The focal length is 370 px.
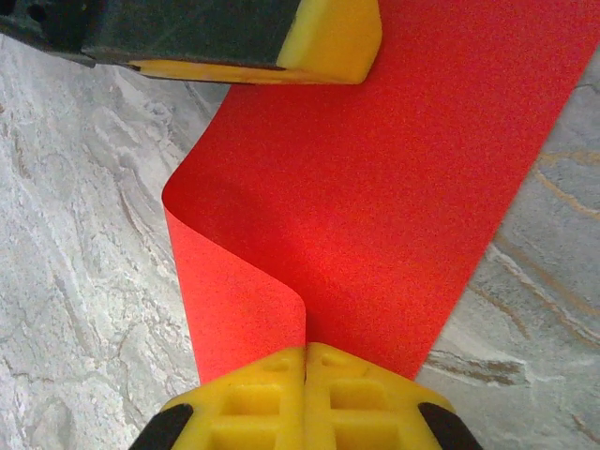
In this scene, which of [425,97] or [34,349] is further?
[34,349]

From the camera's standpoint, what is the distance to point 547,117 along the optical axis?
8.5 cm

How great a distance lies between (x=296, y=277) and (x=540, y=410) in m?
0.07

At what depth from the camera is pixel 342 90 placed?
4.31 inches

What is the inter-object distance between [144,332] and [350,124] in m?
0.11

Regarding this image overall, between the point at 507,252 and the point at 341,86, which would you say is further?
the point at 341,86

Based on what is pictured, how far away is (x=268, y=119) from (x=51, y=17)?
0.07 metres

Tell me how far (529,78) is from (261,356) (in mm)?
106

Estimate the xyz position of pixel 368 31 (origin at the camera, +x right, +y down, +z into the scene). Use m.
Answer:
(0.017, -0.050, 0.093)

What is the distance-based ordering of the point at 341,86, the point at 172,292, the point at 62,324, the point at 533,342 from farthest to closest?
1. the point at 62,324
2. the point at 172,292
3. the point at 341,86
4. the point at 533,342

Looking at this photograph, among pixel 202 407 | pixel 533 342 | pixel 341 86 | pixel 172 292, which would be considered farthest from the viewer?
pixel 172 292

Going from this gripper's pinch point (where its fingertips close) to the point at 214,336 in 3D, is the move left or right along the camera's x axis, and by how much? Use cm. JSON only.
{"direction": "left", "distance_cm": 3.1}

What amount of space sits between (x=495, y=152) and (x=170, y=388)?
133mm

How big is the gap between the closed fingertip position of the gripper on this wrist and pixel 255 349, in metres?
0.03

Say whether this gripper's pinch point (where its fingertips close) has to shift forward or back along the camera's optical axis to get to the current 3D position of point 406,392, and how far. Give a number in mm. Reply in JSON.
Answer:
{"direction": "back", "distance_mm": 26}

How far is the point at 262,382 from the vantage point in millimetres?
72

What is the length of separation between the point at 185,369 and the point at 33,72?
18.6 cm

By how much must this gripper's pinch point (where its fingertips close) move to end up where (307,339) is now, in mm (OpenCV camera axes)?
(1, -1, 17)

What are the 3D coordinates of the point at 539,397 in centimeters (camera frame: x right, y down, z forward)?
(5.4, 3.9, 8.2)

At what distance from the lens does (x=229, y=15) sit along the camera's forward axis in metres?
0.07

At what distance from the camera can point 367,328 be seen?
0.10m

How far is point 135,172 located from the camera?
15.4 cm

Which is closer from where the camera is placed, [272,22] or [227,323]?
[272,22]

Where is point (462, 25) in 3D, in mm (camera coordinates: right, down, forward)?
(42, -52, 95)

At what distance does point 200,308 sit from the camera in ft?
0.42

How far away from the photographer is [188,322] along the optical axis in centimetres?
13.2

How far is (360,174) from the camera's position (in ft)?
0.35
